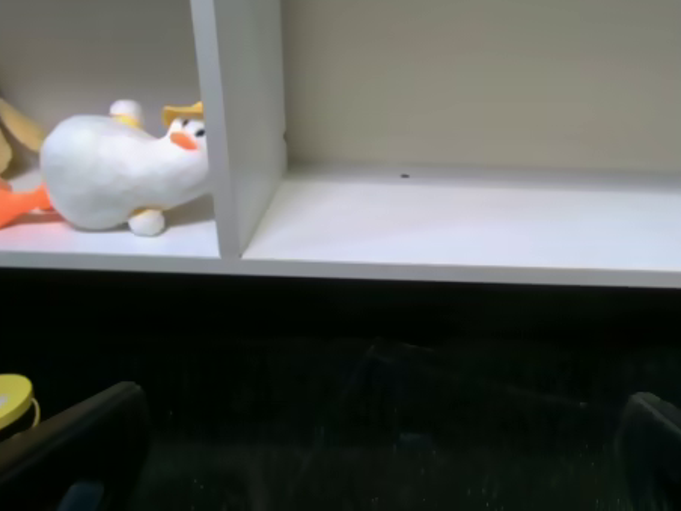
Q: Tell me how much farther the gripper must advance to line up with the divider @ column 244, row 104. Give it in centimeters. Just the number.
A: 25.0
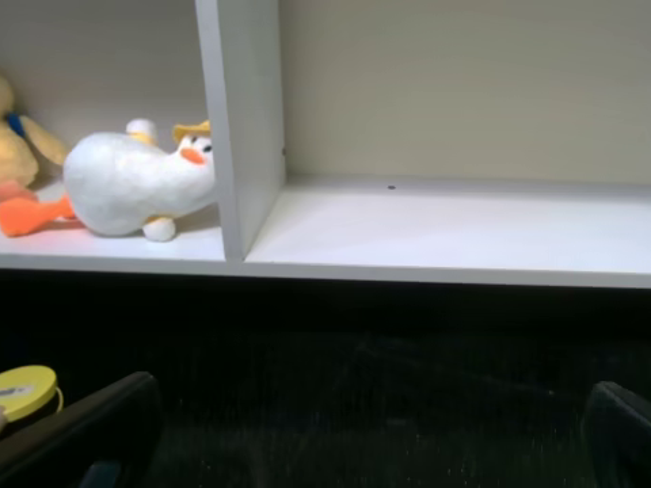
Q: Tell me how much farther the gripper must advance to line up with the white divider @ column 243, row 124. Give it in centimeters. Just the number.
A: 23.8
